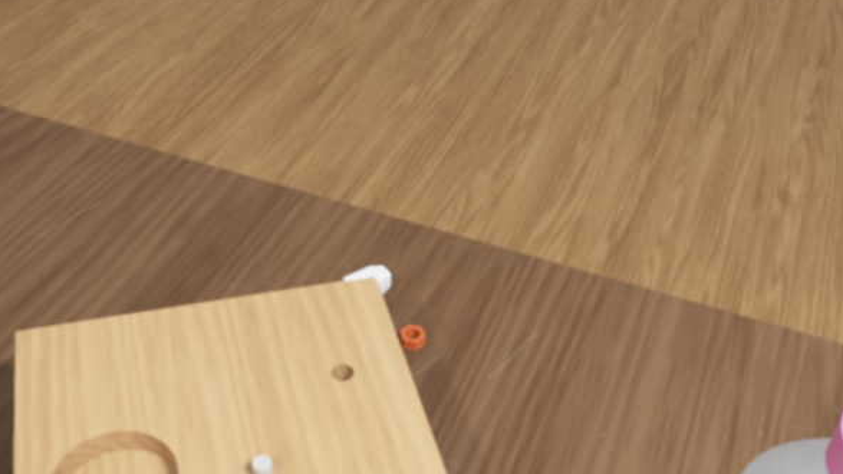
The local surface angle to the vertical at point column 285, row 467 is 90 deg.
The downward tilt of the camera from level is 40 deg.
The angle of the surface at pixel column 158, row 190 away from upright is 90 deg.
